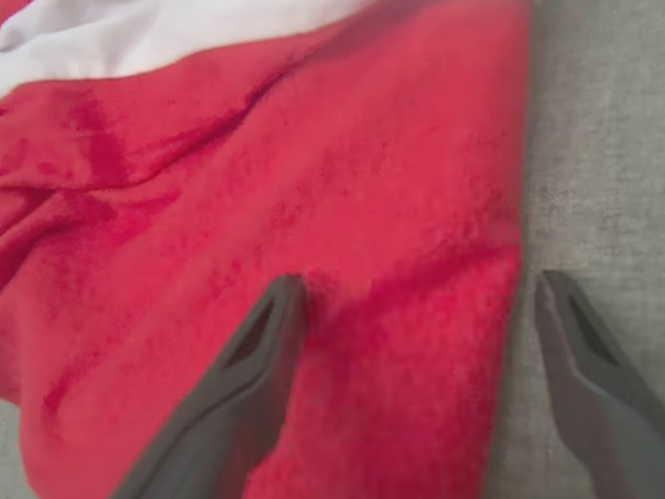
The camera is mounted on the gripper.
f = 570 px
**Estimate the distance between the camera and pixel (318, 106). Use millimetres.**
122 millimeters

**In this picture, how far from the camera is pixel (93, 296)? Use millimetres.**
150 millimeters

**what's the real distance pixel (318, 106) to pixel (326, 302)
Use millimetres.**
42 millimeters

**In this picture, how far from the camera is pixel (565, 444)? Use millimetres.**
83 millimeters

**I want to know how far pixel (326, 302) is from the camera. Use millimetres.**
110 millimeters

**What's the depth of pixel (454, 425) in this frame? Use millimetres.**
95 millimeters

**Does pixel (289, 53) appear deeper in the image than pixel (433, 294)?**
Yes

**Distance from pixel (565, 444) to pixel (454, 425)? Use millimetres.**
19 millimeters

